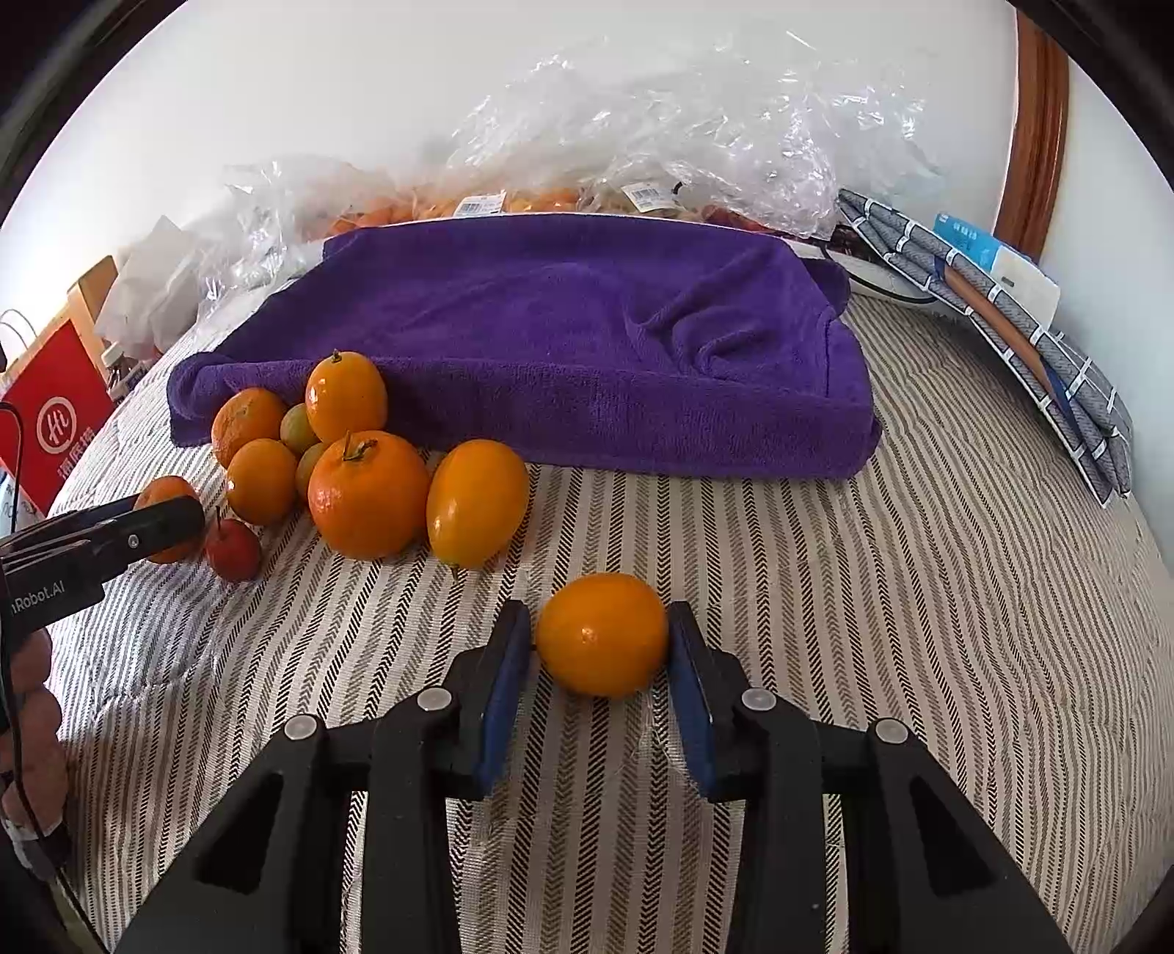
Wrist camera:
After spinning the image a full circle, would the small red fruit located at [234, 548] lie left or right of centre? left
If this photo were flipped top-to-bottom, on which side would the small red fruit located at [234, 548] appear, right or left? left
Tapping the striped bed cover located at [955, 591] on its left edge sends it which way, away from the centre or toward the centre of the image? away from the centre
